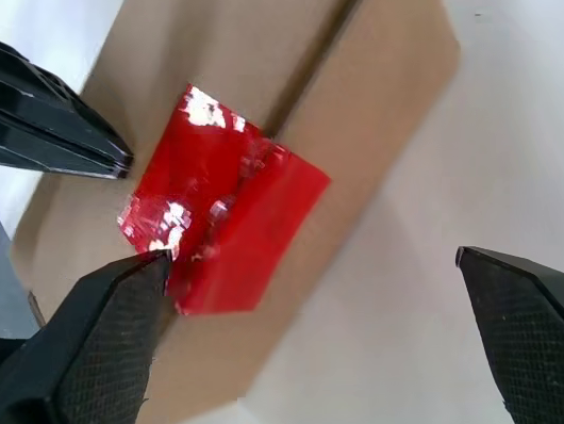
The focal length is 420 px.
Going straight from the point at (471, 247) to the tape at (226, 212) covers 5.9cm.
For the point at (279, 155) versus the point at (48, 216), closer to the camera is the point at (279, 155).
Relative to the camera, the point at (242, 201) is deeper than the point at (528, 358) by 2.7cm.
